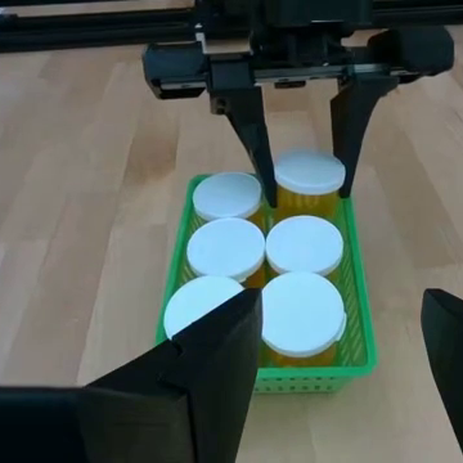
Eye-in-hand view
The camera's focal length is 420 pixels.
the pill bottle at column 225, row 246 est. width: 0.04 m
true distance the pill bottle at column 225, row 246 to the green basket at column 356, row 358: 0.10 m
